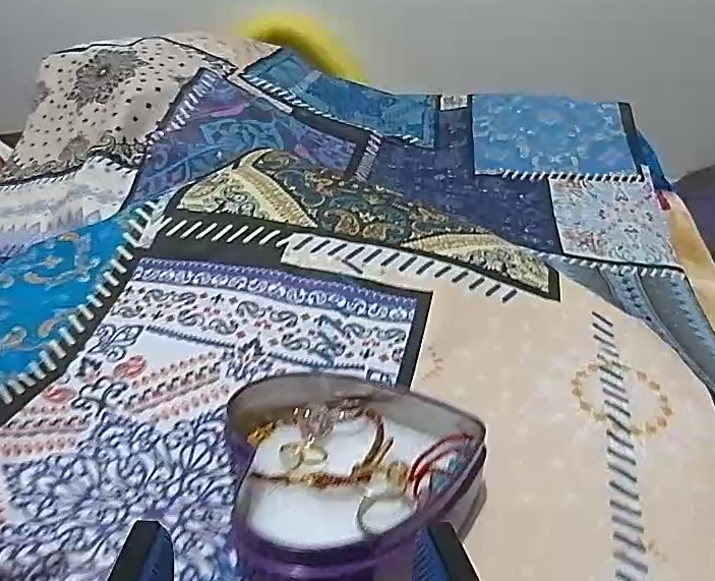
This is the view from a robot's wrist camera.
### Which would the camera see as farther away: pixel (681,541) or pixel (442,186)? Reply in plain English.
Pixel (442,186), by depth.

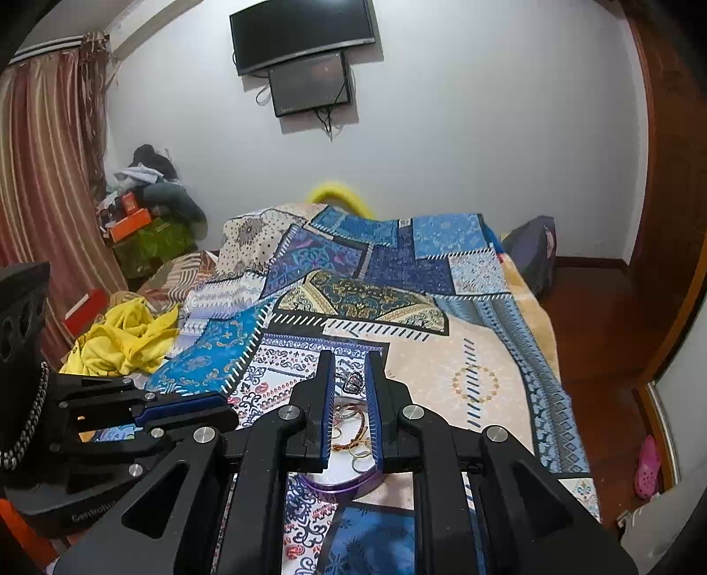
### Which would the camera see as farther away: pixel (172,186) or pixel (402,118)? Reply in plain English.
Pixel (172,186), by depth.

